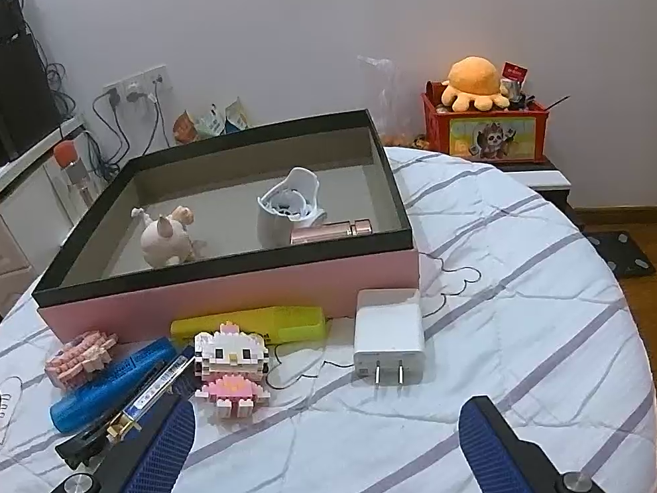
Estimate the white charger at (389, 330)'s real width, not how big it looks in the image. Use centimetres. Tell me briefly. The physical width of the white charger at (389, 330) comes out to 3.8 centimetres.
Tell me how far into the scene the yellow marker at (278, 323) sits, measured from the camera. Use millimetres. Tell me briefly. Measured from the camera, the yellow marker at (278, 323) is 251 millimetres away.
